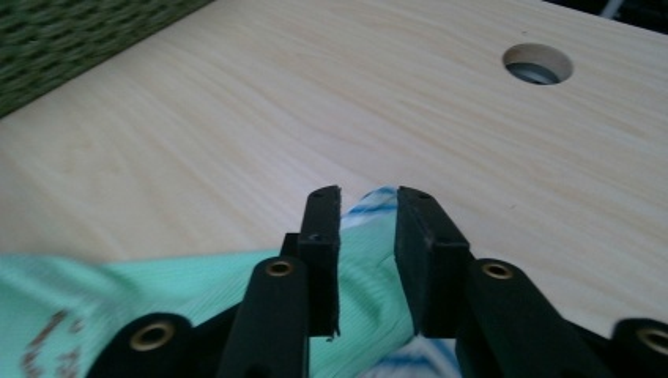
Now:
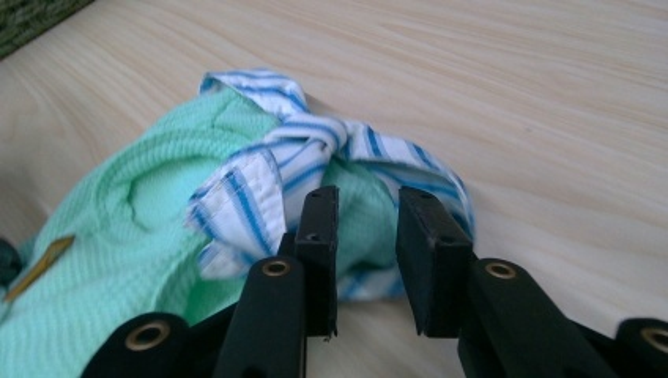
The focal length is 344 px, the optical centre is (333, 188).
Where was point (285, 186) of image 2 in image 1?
hidden
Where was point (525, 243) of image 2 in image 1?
hidden
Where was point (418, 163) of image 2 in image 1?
hidden
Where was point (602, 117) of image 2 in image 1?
[568, 200]
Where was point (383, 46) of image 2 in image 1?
[400, 121]
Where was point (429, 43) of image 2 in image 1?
[438, 122]
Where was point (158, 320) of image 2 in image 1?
on the gripper
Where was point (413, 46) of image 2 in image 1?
[425, 124]
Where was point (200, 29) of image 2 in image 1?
[241, 84]
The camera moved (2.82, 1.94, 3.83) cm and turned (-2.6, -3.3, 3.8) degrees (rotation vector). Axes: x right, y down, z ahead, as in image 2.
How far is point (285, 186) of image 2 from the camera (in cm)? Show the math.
Same point in image 1: hidden, so can't triangulate
Depth by eye ≈ 9.9 cm
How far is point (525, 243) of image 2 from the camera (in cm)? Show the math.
Same point in image 1: hidden, so can't triangulate
Depth by eye ≈ 12.6 cm
